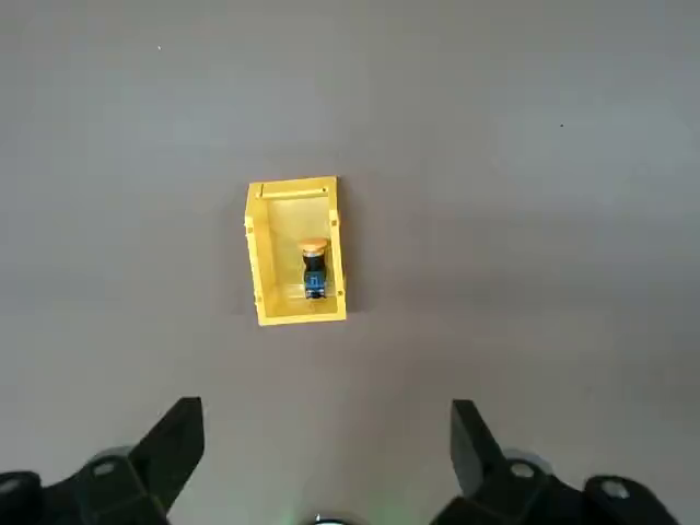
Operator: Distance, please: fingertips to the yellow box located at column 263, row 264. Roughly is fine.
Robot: 16 inches.
